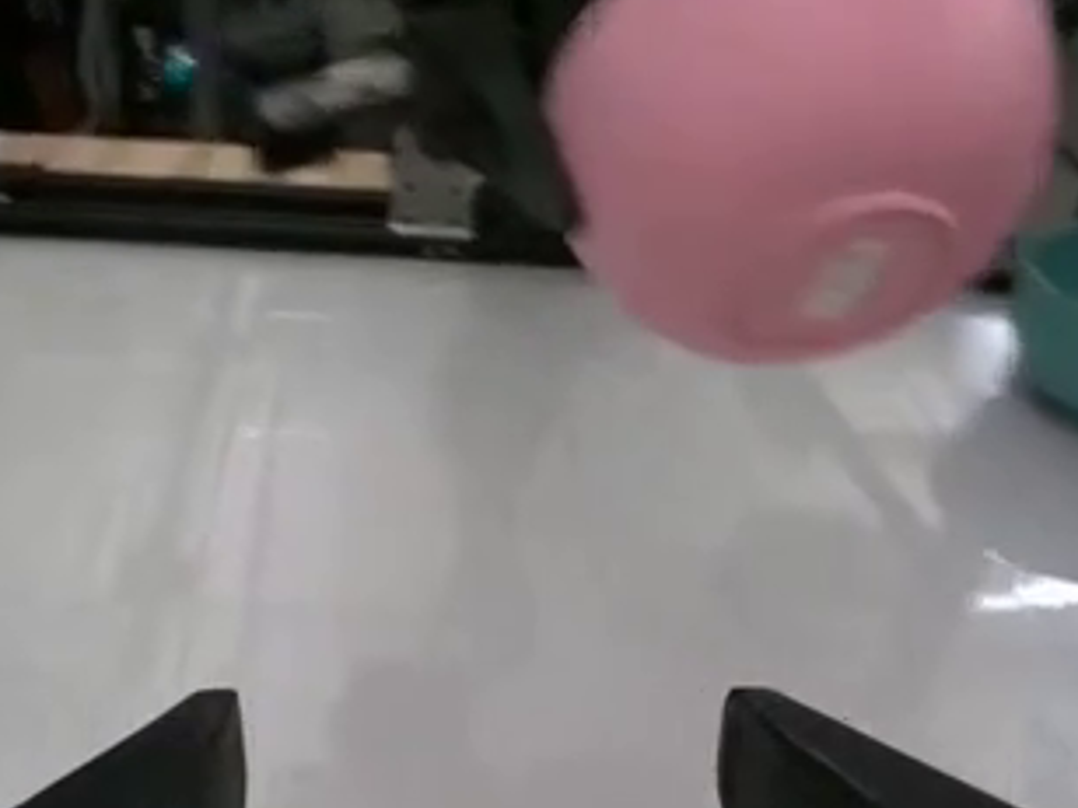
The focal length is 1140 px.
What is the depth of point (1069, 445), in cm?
58.9
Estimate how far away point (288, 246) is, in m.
0.733
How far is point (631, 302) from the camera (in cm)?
35.2
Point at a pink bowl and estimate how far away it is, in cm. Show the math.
Pixel: (806, 71)
Edges: (558, 134), (1055, 134)
Span in the image = 1055 - 558 = 497 px
Real span ≈ 13.3 cm
Depth = focal length × real span / span in the image = 1140 × 13.3 / 497 = 30.5 cm
